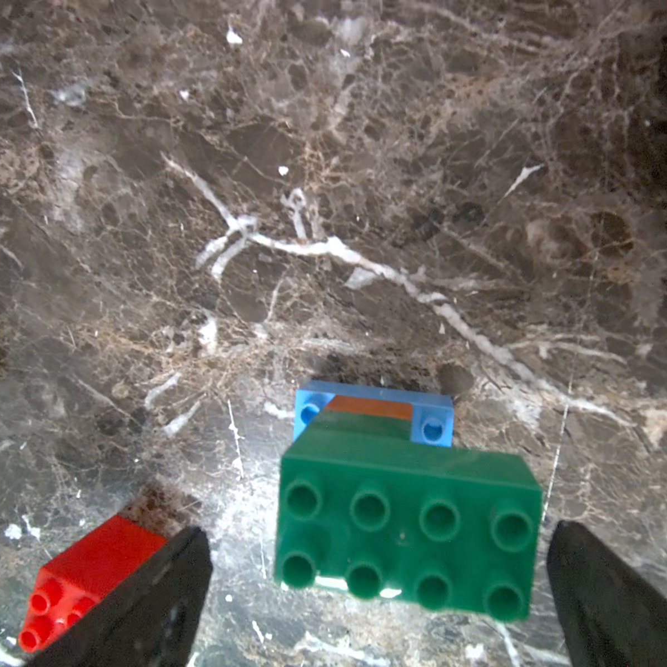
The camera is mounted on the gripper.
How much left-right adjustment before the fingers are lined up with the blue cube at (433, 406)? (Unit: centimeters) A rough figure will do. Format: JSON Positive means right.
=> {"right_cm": 2}
